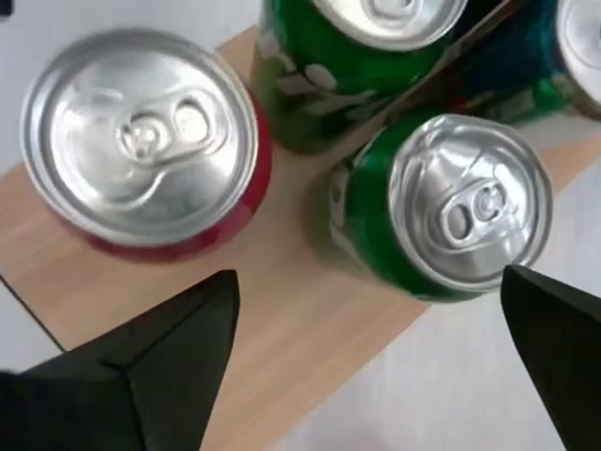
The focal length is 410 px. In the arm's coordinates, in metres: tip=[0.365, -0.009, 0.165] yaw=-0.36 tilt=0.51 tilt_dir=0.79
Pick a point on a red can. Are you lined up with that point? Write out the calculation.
Red can: at (138, 139)
Going straight down, the gripper lands at: (301, 279)
Error right in the picture ≈ -0.059 m
Error up in the picture ≈ 0.037 m
Picture right, in the arm's axes = (cos(yaw), sin(yaw)) = (cos(-0.36), sin(-0.36)) = (0.936, -0.352)
Picture up, in the arm's axes = (-sin(yaw), cos(yaw)) = (0.352, 0.936)
Move = error right × picture right + error up × picture up = -0.059 × (0.936, -0.352) + 0.037 × (0.352, 0.936) = (-0.042, 0.055) m
Goal = tip + move = (0.365, -0.009) + (-0.042, 0.055) = (0.323, 0.046) m
Length of the move = √((-0.042)² + 0.055²) = 0.069 m
Lined up (within 0.02 m)? 0.069 ≥ 0.02, so no
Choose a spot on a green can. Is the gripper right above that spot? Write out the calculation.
Green can: at (463, 213)
Going straight down, the gripper lands at: (301, 279)
Error right in the picture ≈ 0.028 m
Error up in the picture ≈ 0.022 m
Picture right, in the arm's axes = (cos(yaw), sin(yaw)) = (cos(-0.36), sin(-0.36)) = (0.936, -0.352)
Picture up, in the arm's axes = (-sin(yaw), cos(yaw)) = (0.352, 0.936)
Move = error right × picture right + error up × picture up = 0.028 × (0.936, -0.352) + 0.022 × (0.352, 0.936) = (0.034, 0.011) m
Goal = tip + move = (0.365, -0.009) + (0.034, 0.011) = (0.399, 0.002) m
Length of the move = √(0.034² + 0.011²) = 0.036 m
Lined up (within 0.02 m)? 0.036 ≥ 0.02, so no
